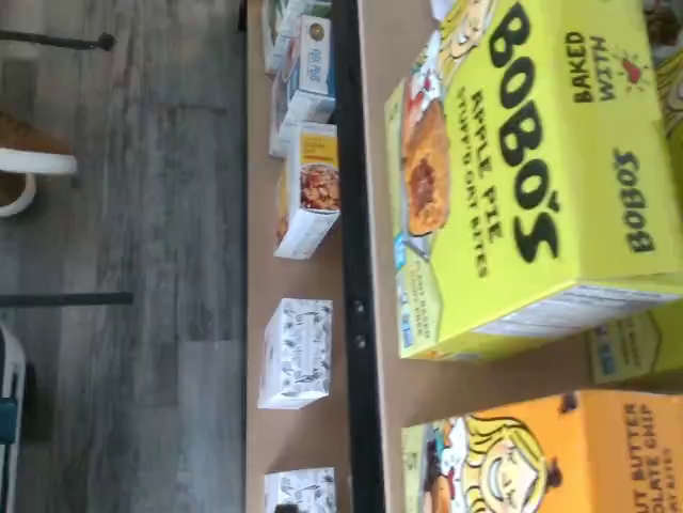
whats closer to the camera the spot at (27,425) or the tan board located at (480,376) The tan board located at (480,376)
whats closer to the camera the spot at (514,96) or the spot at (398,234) The spot at (514,96)
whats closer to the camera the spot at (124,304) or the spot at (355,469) The spot at (355,469)
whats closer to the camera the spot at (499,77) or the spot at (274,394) The spot at (499,77)
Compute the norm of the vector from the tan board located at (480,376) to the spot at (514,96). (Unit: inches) Approx. 6.4 inches
